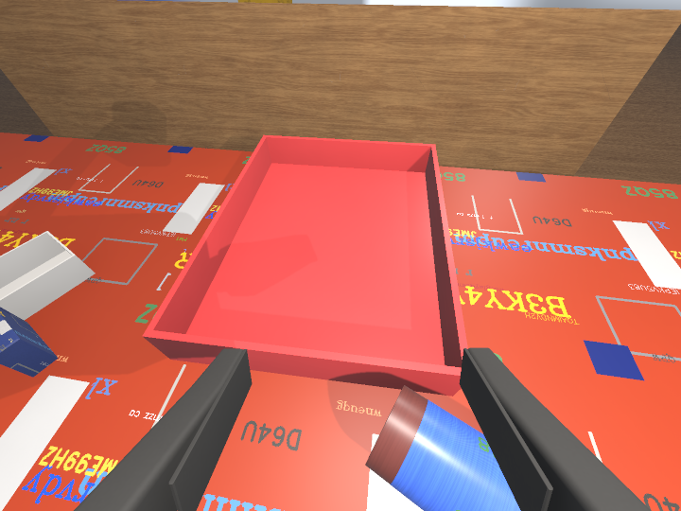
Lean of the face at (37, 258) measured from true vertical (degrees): 0
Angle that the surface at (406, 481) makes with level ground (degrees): 57
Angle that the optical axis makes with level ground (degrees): 50
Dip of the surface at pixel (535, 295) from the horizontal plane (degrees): 0
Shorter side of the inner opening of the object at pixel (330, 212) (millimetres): 198
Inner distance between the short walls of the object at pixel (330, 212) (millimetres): 256
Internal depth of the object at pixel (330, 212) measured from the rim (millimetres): 36
